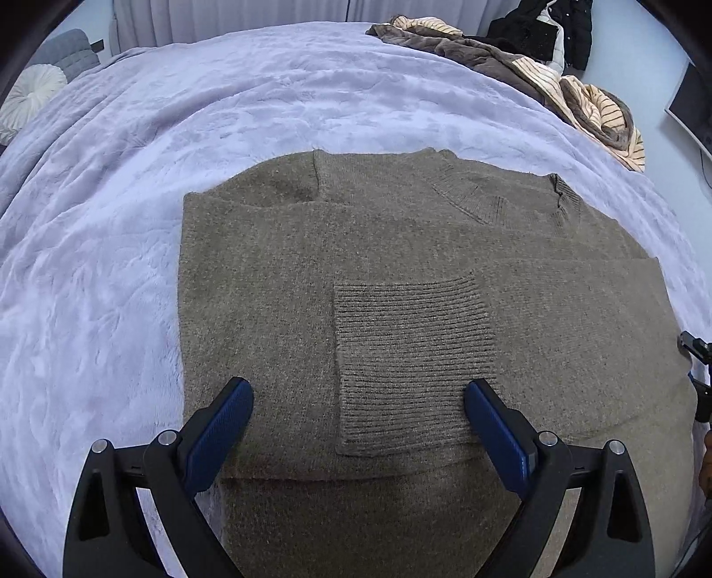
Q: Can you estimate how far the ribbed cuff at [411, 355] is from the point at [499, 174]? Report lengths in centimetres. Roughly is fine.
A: Approx. 18cm
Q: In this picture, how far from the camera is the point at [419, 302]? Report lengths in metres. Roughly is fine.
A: Approx. 0.13m
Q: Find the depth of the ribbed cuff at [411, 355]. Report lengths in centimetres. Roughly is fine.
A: Approx. 12cm
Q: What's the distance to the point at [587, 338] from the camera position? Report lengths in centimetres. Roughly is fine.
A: Approx. 13cm
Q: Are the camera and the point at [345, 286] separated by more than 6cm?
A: Yes
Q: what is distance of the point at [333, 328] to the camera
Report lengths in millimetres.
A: Approx. 120mm
